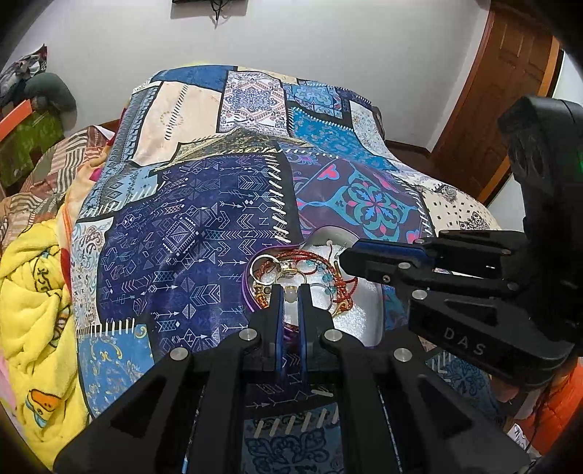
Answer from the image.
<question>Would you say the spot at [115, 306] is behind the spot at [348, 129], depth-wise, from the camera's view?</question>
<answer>no</answer>
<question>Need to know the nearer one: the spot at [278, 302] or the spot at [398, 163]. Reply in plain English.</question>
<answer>The spot at [278, 302] is the nearer one.</answer>
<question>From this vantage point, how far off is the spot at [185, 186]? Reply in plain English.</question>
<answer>About 20.2 centimeters from the camera.</answer>
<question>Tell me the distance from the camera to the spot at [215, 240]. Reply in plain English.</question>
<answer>Close to 18.0 centimeters.</answer>
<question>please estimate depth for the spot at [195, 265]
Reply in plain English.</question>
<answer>The spot at [195, 265] sits about 16.3 centimeters away.</answer>
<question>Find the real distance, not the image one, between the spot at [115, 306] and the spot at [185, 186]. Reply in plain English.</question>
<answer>The distance is about 13.4 centimeters.</answer>
